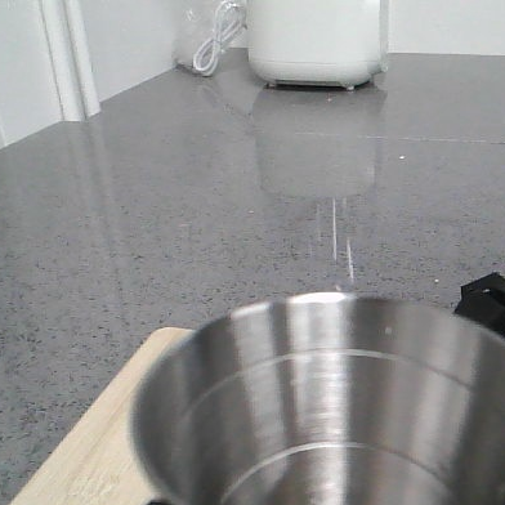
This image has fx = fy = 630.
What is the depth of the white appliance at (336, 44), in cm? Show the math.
Real span ≈ 20.4 cm
Edge pixels: (249, 44), (387, 44)
Span in the image = 387 − 249 = 138 px
Distance from the camera = focal length × real span / span in the image = 630 × 20.4 / 138 = 93.1 cm
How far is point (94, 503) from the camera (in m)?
0.247
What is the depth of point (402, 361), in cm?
13.1
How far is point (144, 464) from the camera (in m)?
0.089
